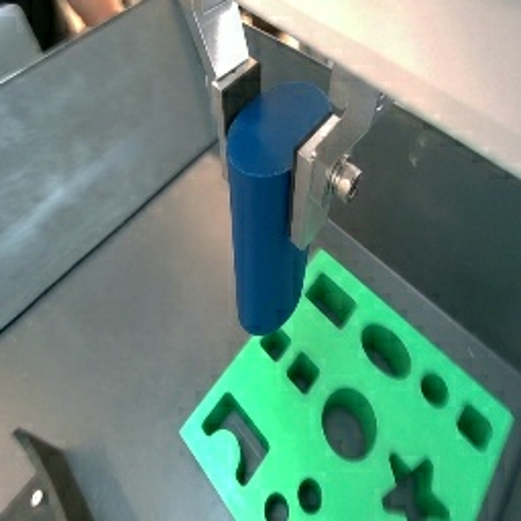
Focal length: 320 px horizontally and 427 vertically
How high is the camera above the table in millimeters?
380mm
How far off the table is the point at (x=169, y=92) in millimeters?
69mm
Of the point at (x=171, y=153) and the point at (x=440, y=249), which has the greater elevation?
the point at (x=440, y=249)
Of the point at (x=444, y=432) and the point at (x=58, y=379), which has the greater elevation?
the point at (x=444, y=432)
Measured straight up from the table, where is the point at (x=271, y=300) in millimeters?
234mm
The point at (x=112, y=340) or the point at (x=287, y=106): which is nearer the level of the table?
the point at (x=112, y=340)
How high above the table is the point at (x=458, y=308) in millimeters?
17mm
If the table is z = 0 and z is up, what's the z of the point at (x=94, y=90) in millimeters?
117mm
